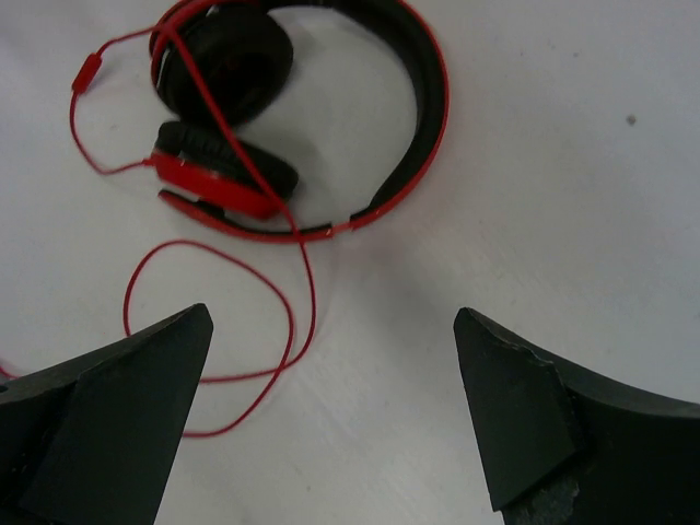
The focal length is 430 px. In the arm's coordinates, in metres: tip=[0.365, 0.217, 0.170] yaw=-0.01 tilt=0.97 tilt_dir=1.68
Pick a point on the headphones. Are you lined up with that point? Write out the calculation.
Headphones: pixel (242, 51)
Going straight down, the gripper lands at: (376, 308)
Error right in the picture ≈ -0.074 m
Error up in the picture ≈ 0.151 m
Picture right, in the arm's axes = (cos(yaw), sin(yaw)) = (cos(-0.01), sin(-0.01)) = (1.000, -0.010)
Picture up, in the arm's axes = (-sin(yaw), cos(yaw)) = (0.010, 1.000)
Move = error right · picture right + error up · picture up = -0.074 · (1.000, -0.010) + 0.151 · (0.010, 1.000) = (-0.072, 0.152) m
Goal = tip + move = (0.365, 0.217) + (-0.072, 0.152) = (0.293, 0.369) m
Length of the move = √((-0.072)² + 0.152²) = 0.168 m
Lined up (within 0.02 m)? 0.168 ≥ 0.02, so no
